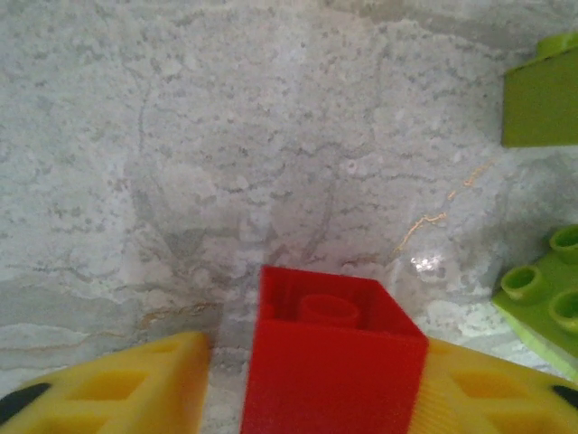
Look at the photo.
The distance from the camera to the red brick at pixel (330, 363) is 5.7 centimetres.
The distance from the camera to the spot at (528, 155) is 9.1 centimetres.
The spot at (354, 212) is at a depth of 9.0 centimetres.
